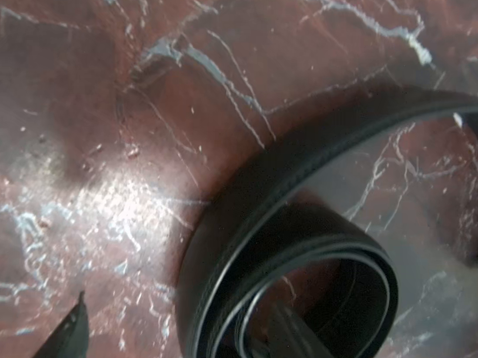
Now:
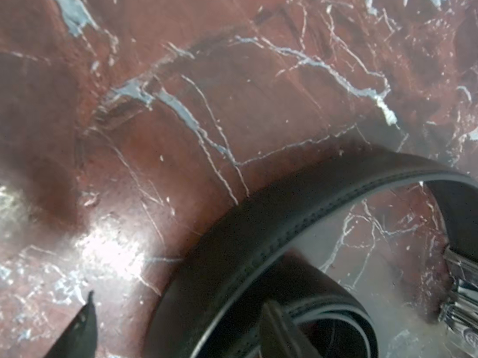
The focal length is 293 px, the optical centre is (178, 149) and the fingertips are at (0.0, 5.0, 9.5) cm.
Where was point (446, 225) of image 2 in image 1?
out of view
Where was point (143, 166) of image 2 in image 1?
[176, 119]
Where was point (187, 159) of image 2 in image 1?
[216, 110]
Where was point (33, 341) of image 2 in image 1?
[94, 271]
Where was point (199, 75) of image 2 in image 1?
[223, 29]
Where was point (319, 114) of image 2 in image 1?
[346, 58]
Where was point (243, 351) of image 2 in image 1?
[259, 277]
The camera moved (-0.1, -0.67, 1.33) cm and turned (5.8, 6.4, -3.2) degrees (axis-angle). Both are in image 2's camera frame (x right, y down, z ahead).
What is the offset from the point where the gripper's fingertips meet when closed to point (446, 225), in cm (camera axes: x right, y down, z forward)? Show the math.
Same point in image 1: out of view, so can't triangulate
Depth by eye ≈ 19.9 cm
Right of the camera ≈ 18.2 cm
Down from the camera ≈ 4.8 cm
From the fingertips = (right, down, depth) - fingertips = (18.2, 4.8, 19.9) - (0.0, 5.0, 9.5) = (18.2, -0.2, 10.4) cm
Between the fingers? no
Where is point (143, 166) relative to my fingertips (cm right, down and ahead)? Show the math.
Same point in image 1: (176, 119)
Lens distortion: small, but non-square pixels can throw off triangulation
Depth by eye ≈ 12.0 cm
Right of the camera = (x - centre x) * depth / focal length = (143 - 178) * 12.0 / 293 = -1.4 cm
Down from the camera = (y - centre y) * depth / focal length = (166 - 149) * 12.0 / 293 = 0.7 cm
From the fingertips = (right, down, depth) - fingertips = (-1.4, 0.7, 12.0) - (0.0, 5.0, 9.5) = (-1.4, -4.3, 2.5) cm
Between the fingers? no
